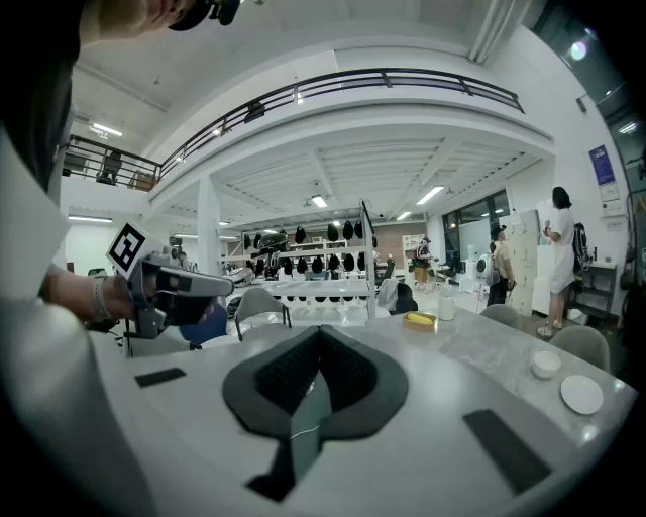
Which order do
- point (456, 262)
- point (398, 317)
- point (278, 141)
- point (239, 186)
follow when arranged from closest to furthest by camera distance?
point (398, 317)
point (278, 141)
point (239, 186)
point (456, 262)

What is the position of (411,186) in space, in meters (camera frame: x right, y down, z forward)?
(2.127, -1.587, 3.154)

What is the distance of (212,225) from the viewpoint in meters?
1.728

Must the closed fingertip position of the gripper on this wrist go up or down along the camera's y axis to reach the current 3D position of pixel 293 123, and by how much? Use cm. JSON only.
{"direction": "up", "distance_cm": 149.0}

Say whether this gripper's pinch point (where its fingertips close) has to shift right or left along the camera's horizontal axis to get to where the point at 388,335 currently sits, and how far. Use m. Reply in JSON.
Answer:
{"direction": "right", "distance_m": 0.317}

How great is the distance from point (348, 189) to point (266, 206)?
2.154 metres

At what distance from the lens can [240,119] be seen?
5.602 ft

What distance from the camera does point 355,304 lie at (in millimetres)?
2046

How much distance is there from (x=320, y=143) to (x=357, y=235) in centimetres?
121.3

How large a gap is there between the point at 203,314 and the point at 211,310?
15 mm

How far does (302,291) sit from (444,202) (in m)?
5.438

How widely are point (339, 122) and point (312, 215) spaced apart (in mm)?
1119

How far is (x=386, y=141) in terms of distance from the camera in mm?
1766

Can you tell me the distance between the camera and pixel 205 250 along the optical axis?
5.394 ft

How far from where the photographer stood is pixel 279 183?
2.795 meters

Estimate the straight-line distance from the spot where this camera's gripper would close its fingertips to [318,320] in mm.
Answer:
1731

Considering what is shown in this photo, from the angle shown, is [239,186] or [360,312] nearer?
[360,312]

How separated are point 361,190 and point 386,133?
2130 millimetres

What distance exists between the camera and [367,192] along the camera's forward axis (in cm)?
359.4

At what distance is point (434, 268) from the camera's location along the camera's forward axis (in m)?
4.253

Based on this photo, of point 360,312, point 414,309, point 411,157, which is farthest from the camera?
point 411,157

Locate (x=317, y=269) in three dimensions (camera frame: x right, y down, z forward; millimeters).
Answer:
(-58, 215, 2038)

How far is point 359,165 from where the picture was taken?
2386 millimetres

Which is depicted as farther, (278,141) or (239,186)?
(239,186)

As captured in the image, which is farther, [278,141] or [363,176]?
[363,176]

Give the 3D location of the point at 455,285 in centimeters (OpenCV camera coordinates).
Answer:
(425.8, 102.3, 388.2)

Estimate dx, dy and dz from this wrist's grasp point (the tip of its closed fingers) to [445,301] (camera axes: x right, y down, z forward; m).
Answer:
(0.646, 0.197, 0.535)
